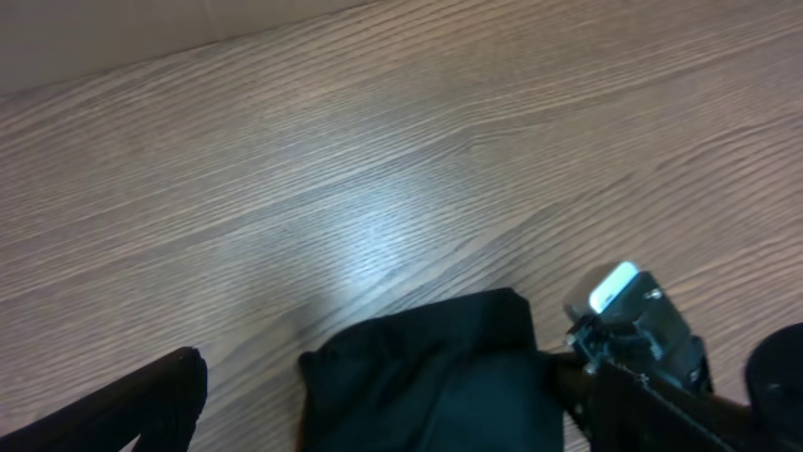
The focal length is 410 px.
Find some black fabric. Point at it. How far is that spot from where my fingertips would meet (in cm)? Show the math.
Where the fingertips would meet: pixel (398, 371), depth ≈ 9.5 cm
Black fabric: pixel (424, 378), depth ≈ 31.3 cm
Ahead = object depth − fingertip depth = 31.3 − 9.5 = 21.8 cm
Right of the fingertips ≈ 1.8 cm
Down from the fingertips ≈ 8.3 cm
Distance = √(ahead² + right² + down²) = √(21.8² + 1.8² + 8.3²) = 23.4 cm
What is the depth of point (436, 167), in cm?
39.4
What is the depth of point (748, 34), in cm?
48.6
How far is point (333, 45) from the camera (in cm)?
39.7
